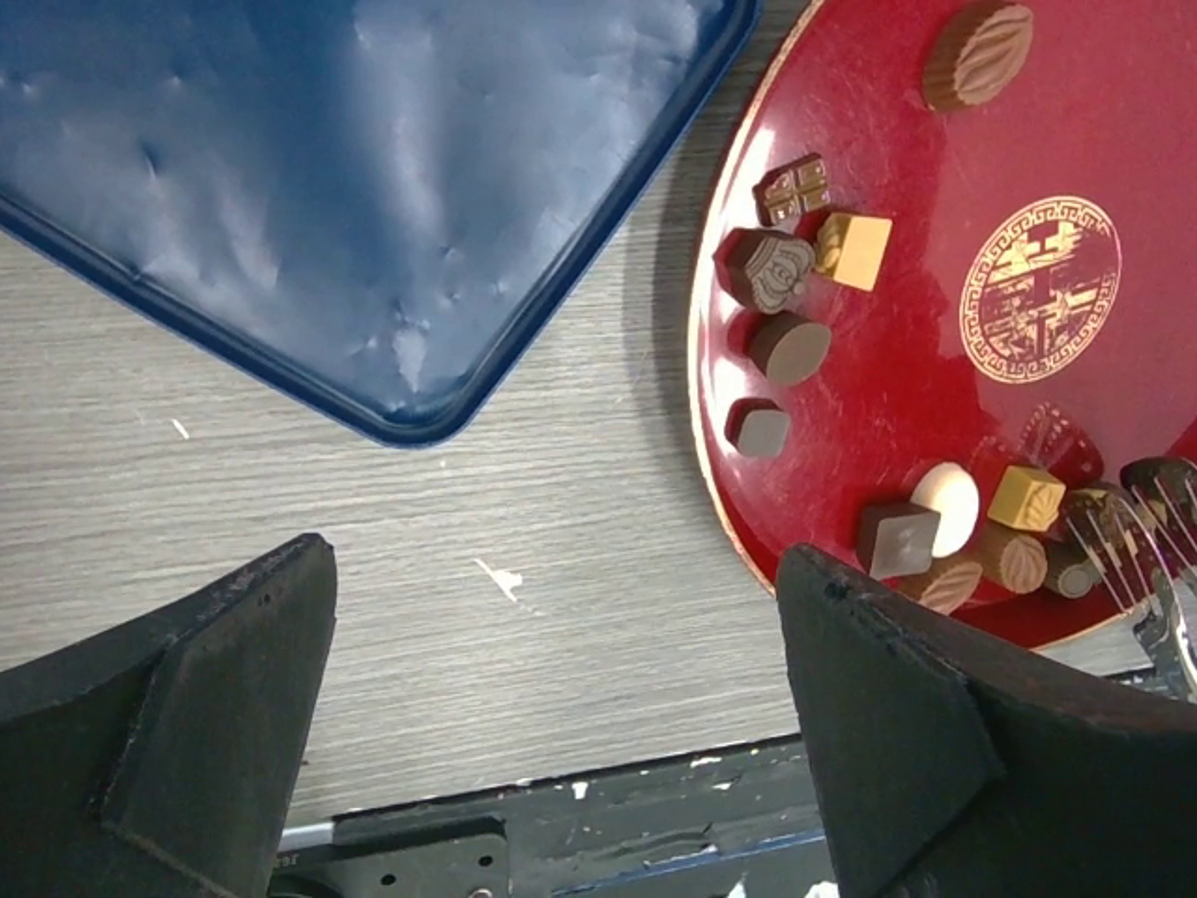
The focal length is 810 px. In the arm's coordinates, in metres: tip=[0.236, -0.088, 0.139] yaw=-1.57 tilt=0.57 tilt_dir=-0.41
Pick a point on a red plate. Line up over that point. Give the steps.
Red plate: pixel (1169, 347)
Going straight down, the gripper lands at: (461, 377)
Error right in the picture ≈ 0.293 m
Error up in the picture ≈ -0.004 m
Picture right, in the arm's axes = (cos(yaw), sin(yaw)) = (cos(-1.57), sin(-1.57)) = (0.001, -1.000)
Picture up, in the arm's axes = (-sin(yaw), cos(yaw)) = (1.000, 0.001)
Move = error right × picture right + error up × picture up = 0.293 × (0.001, -1.000) + (-0.004) × (1.000, 0.001) = (-0.004, -0.293) m
New position = tip + move = (0.236, -0.088) + (-0.004, -0.293) = (0.232, -0.381) m
Distance to move = √((-0.004)² + (-0.293)²) = 0.293 m
Lined up to begin with (within 0.02 m)? 0.293 ≥ 0.02, so no
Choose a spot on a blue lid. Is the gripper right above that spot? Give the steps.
Blue lid: pixel (337, 176)
Going straight down, the gripper lands at: (461, 377)
Error right in the picture ≈ -0.033 m
Error up in the picture ≈ 0.063 m
Picture right, in the arm's axes = (cos(yaw), sin(yaw)) = (cos(-1.57), sin(-1.57)) = (0.001, -1.000)
Picture up, in the arm's axes = (-sin(yaw), cos(yaw)) = (1.000, 0.001)
Move = error right × picture right + error up × picture up = -0.033 × (0.001, -1.000) + 0.063 × (1.000, 0.001) = (0.063, 0.033) m
New position = tip + move = (0.236, -0.088) + (0.063, 0.033) = (0.299, -0.055) m
Distance to move = √(0.063² + 0.033²) = 0.071 m
Lined up (within 0.02 m)? 0.071 ≥ 0.02, so no
